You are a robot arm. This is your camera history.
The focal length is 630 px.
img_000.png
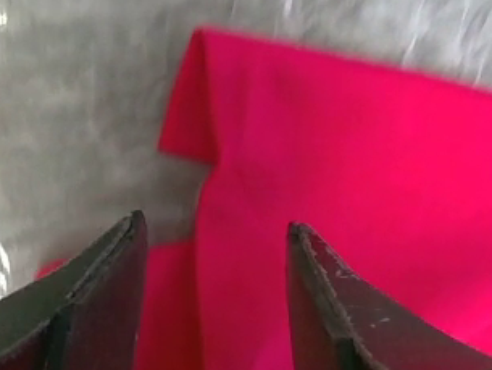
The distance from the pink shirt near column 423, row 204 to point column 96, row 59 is 11.3 centimetres.
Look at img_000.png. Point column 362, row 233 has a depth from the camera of 20.6 centimetres.
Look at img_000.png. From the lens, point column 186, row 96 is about 18.8 centimetres away.
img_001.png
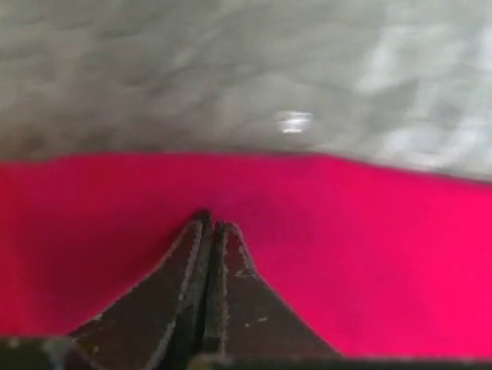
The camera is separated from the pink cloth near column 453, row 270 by 21.1 centimetres.
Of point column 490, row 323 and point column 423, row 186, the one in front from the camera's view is point column 423, row 186.
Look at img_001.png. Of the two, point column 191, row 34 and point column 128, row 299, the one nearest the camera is point column 128, row 299.
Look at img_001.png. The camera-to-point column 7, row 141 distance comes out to 14.0 centimetres.
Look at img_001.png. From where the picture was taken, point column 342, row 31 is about 16.1 centimetres away.
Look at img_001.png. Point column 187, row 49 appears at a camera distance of 14.7 centimetres.
